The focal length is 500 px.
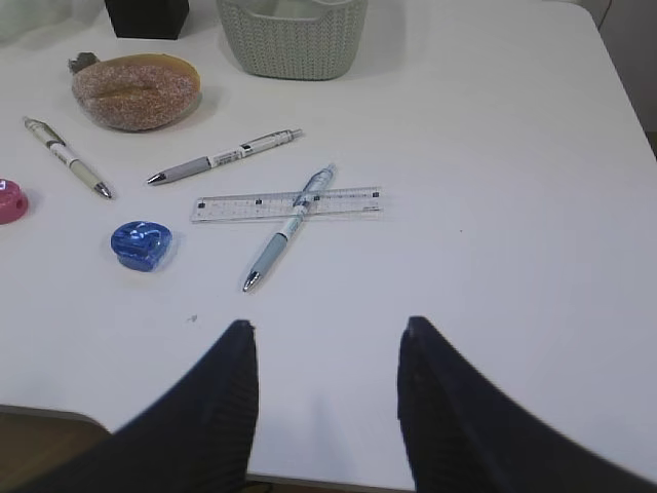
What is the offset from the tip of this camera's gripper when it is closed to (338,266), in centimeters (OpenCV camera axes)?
(0.7, 0.5, 27.3)

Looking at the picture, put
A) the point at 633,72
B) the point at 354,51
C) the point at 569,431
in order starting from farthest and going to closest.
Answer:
1. the point at 633,72
2. the point at 354,51
3. the point at 569,431

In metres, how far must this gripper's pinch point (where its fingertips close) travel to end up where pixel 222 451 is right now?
0.042

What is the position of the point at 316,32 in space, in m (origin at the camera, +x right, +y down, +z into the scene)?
(-0.013, -0.188, 0.487)

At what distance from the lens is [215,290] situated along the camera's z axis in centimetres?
38.0

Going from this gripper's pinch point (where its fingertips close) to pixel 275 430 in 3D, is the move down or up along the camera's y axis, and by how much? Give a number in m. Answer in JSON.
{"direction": "down", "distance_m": 0.102}

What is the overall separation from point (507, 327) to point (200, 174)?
0.287 metres

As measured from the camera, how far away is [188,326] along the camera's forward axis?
14.22 inches

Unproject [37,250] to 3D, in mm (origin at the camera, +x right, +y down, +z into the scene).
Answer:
(-232, 18, 402)

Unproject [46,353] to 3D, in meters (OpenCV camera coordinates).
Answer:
(-0.194, 0.087, 0.348)

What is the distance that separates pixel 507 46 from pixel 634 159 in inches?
7.99

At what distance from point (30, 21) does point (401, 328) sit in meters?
0.555

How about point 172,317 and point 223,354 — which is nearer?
point 223,354

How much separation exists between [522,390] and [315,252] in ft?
0.581

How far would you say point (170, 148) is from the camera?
476 mm

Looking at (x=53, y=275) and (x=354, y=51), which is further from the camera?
(x=354, y=51)

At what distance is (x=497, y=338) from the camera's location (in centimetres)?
35.9

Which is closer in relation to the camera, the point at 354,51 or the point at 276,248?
the point at 276,248

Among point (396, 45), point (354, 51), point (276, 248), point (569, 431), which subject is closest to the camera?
point (569, 431)

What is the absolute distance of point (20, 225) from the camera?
417 mm

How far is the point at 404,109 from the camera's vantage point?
518 millimetres

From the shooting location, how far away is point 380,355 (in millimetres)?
349

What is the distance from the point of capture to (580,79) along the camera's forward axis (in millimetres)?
555

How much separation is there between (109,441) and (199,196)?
380 mm

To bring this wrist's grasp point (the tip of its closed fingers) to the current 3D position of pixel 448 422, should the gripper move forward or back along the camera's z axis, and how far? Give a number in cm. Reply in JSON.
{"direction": "back", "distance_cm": 4.0}

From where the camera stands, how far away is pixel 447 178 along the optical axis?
457 mm

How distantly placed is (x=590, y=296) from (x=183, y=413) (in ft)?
1.230
